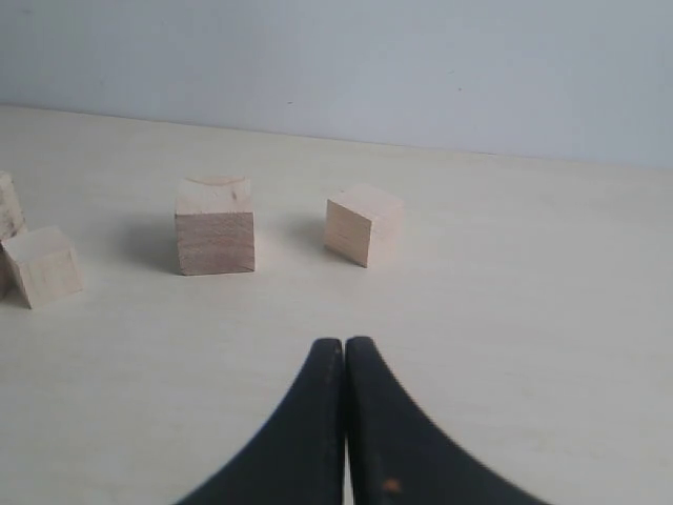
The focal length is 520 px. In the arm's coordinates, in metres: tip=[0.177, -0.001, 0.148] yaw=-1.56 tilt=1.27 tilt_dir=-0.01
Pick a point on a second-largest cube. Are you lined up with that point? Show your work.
Second-largest cube: at (216, 226)
Where the gripper would land if it went straight down: below the image
Gap right in the image ≈ -0.078 m
Gap up in the image ≈ 0.250 m
Image right, in the arm's axes = (cos(yaw), sin(yaw)) = (cos(-1.56), sin(-1.56)) = (0.011, -1.000)
Image up, in the arm's axes = (-sin(yaw), cos(yaw)) = (1.000, 0.011)
Move = gap right × image right + gap up × image up = -0.078 × (0.011, -1.000) + 0.250 × (1.000, 0.011) = (0.249, 0.081) m
Goal = tip + move = (0.177, -0.001) + (0.249, 0.081) = (0.426, 0.080) m
Length of the move = √(0.249² + 0.081²) = 0.262 m
Lined up (within 0.02 m)? 0.262 ≥ 0.02, so no
